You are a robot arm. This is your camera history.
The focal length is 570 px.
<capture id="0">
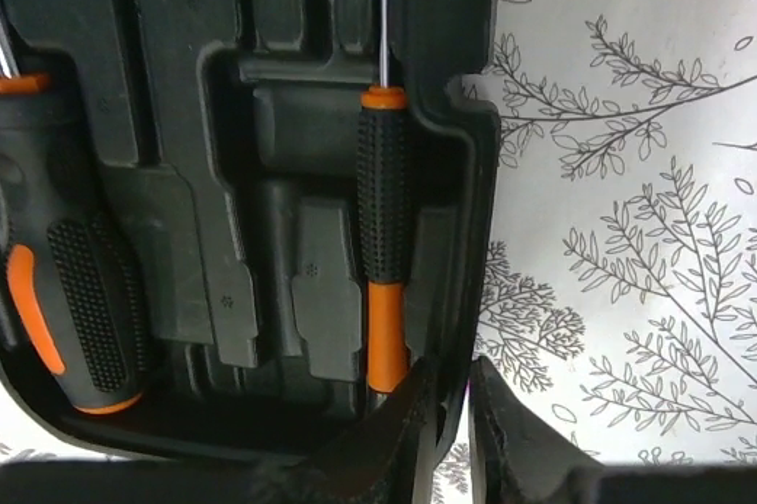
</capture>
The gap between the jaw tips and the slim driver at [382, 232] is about 0.041 m.
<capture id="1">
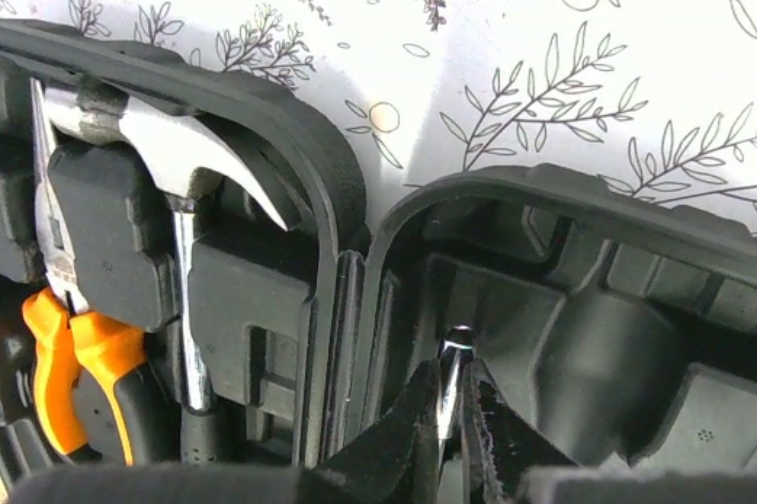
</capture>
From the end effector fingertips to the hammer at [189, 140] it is 0.084 m.
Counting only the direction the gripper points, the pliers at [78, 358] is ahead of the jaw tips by 0.019 m.
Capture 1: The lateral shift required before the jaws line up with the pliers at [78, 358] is 0.120 m to the left.
